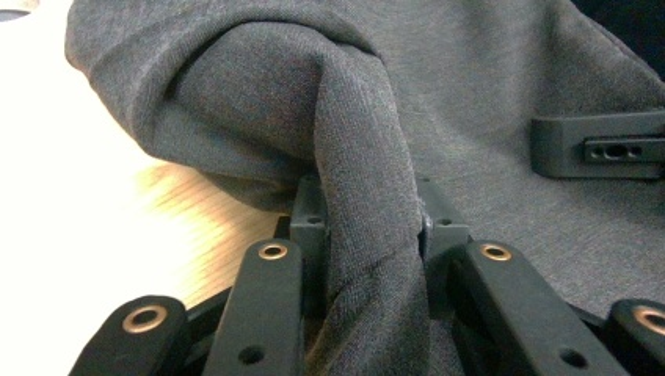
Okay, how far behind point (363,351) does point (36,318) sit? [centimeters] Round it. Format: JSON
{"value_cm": 4}
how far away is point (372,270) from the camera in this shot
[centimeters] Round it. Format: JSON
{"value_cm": 7}
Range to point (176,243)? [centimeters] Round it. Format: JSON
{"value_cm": 14}
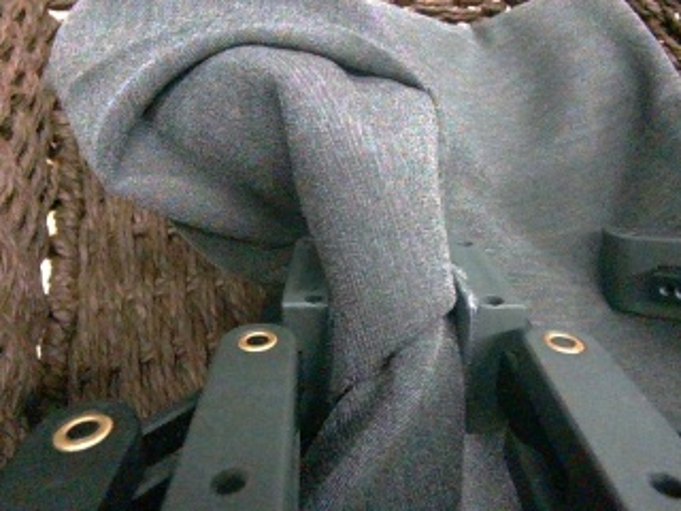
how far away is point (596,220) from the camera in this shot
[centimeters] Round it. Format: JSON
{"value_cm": 14}
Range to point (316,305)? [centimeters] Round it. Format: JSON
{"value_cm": 8}
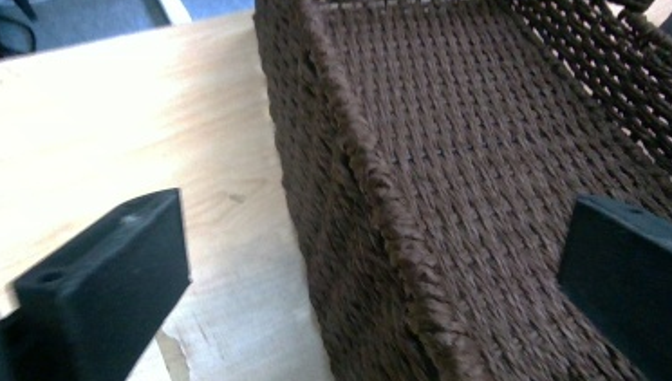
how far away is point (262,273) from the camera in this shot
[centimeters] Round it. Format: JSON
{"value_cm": 21}
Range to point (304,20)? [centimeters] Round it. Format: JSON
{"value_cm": 15}
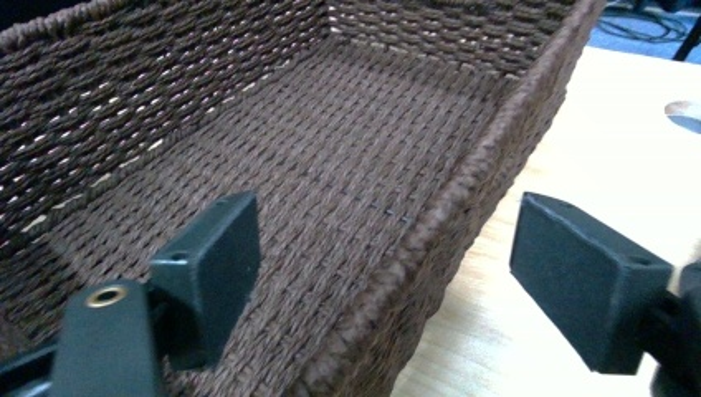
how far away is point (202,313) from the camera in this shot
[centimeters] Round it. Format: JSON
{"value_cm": 7}
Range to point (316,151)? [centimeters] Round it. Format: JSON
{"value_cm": 29}
